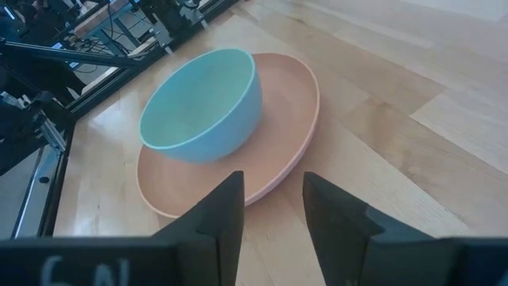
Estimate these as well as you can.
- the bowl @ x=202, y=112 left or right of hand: left
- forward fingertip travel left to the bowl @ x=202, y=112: 242 millimeters
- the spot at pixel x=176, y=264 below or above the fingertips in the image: below
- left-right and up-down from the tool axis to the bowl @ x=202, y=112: 80 millimeters left / 27 millimeters down
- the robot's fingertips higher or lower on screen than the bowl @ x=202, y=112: lower
